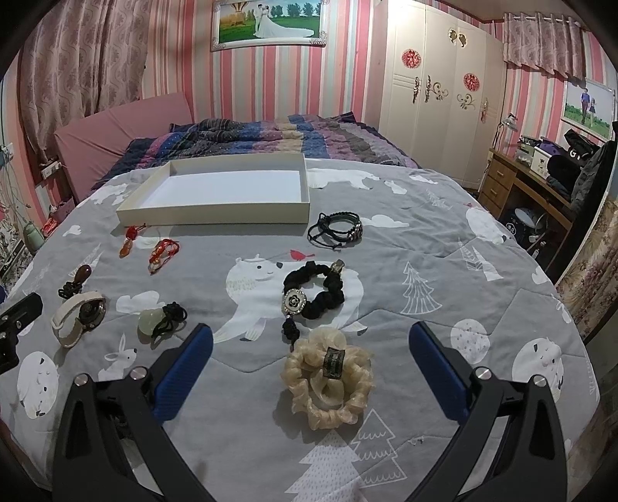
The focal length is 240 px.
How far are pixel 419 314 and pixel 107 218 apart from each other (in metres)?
0.541

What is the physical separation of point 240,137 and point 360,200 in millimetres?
1475

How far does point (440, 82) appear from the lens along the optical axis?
5.566 feet

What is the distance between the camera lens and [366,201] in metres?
0.409

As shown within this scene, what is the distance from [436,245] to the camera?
322 mm

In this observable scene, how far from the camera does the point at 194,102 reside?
231.0cm

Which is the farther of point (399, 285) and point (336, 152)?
point (336, 152)

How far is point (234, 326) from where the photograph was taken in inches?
8.13

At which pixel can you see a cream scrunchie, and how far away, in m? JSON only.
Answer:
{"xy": [328, 380], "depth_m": 0.163}

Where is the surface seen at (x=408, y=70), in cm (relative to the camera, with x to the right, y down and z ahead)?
(96.2, -178.6, 166.4)

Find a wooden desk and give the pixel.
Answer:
(532, 181)

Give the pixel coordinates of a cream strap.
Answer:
(77, 316)

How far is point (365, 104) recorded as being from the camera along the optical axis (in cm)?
242.5

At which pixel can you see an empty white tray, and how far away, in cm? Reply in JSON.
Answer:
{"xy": [216, 214], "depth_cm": 32.0}

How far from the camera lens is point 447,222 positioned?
14.75 inches

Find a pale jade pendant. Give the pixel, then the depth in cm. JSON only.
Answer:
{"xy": [153, 320], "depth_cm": 18.9}

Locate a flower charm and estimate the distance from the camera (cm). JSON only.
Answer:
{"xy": [294, 301], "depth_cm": 22.1}

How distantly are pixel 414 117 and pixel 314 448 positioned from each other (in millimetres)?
2646

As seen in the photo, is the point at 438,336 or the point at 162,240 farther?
the point at 162,240

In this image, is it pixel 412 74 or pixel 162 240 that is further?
pixel 412 74

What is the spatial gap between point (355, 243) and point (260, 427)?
0.808ft

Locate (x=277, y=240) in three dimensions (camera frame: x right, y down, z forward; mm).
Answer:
(-43, -17, 311)

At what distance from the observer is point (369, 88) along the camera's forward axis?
2239 millimetres
